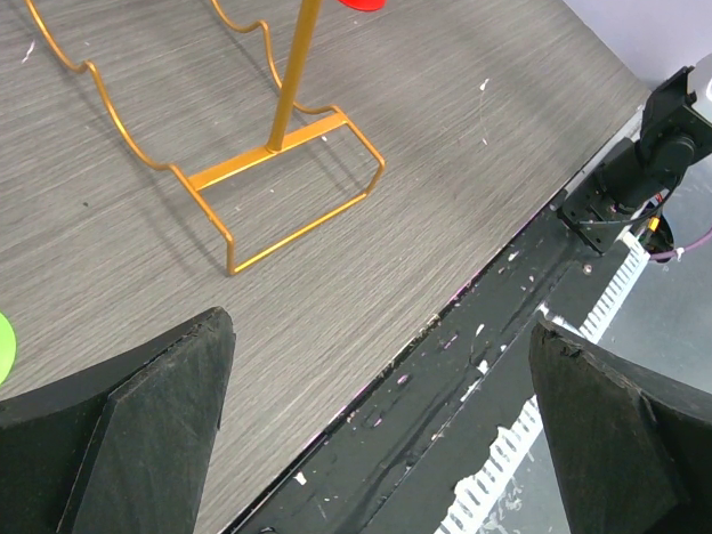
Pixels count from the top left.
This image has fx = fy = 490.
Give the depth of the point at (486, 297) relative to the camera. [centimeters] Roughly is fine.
45cm
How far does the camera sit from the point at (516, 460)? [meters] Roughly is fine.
0.39m
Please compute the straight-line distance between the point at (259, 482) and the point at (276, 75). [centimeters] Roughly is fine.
35cm
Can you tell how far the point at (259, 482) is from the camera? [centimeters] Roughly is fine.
33cm
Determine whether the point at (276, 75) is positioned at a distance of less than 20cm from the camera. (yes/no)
no
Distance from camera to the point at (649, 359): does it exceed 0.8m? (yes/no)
no
